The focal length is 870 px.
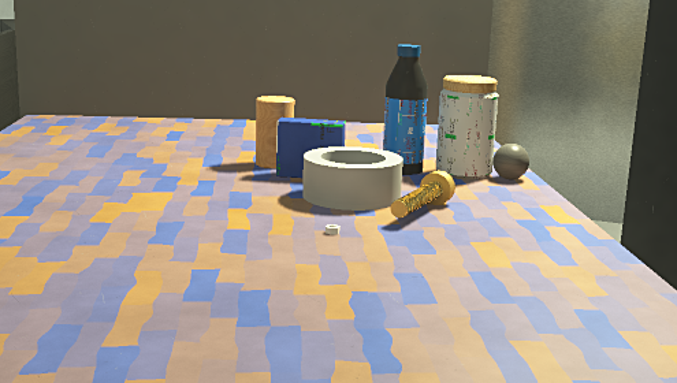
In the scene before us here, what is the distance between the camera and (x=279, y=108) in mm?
1128

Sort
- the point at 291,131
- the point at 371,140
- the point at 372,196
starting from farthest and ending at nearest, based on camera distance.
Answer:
the point at 371,140
the point at 291,131
the point at 372,196

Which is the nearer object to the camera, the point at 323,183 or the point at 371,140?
the point at 323,183

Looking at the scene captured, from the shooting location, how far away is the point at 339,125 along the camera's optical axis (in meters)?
1.081

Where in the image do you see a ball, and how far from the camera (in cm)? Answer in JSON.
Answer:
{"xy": [510, 162], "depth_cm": 111.1}

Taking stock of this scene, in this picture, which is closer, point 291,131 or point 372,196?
point 372,196

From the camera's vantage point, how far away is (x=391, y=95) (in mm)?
1124

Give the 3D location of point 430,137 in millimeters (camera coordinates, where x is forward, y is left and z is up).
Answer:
(1398, -148, 87)

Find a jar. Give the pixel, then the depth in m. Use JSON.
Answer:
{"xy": [467, 126], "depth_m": 1.105}

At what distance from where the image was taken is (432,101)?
59.18 inches

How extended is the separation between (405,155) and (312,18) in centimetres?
42.0

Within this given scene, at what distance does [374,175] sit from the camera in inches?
37.97

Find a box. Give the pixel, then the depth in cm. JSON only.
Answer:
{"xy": [304, 140], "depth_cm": 109.2}

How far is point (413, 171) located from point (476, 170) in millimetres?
83

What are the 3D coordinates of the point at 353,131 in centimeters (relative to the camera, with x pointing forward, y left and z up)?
(141.9, -2.5, 9.7)

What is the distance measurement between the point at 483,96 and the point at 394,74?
118 millimetres

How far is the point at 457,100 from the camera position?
110.1cm

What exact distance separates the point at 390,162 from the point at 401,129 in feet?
0.468

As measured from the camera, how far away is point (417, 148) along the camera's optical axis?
1.139m

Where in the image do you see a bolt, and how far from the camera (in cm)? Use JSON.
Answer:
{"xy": [430, 192], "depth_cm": 96.2}

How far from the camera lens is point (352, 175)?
0.960 meters
